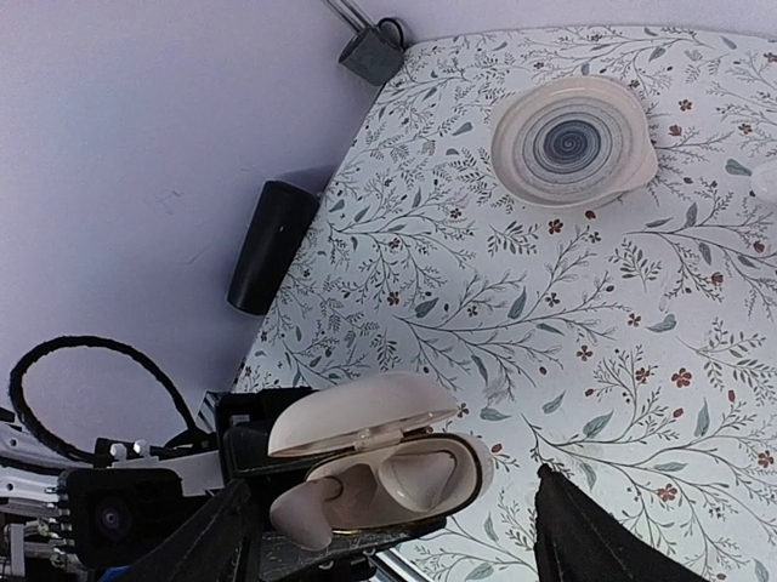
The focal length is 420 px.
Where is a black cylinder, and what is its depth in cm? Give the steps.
Position in the image: (284, 212)
Endpoints: (242, 311), (295, 187)
Span in the image = √((295 − 242)² + (311 − 187)²) = 135 px
True span ≈ 21.3 cm
Depth = focal length × true span / span in the image = 420 × 21.3 / 135 = 66.3 cm
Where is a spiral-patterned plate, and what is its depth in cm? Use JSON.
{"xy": [571, 146], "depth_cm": 40.7}
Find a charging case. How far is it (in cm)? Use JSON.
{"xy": [368, 421], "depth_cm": 9.2}
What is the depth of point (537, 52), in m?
0.495
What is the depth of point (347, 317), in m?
0.538
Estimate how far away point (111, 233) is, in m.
0.509
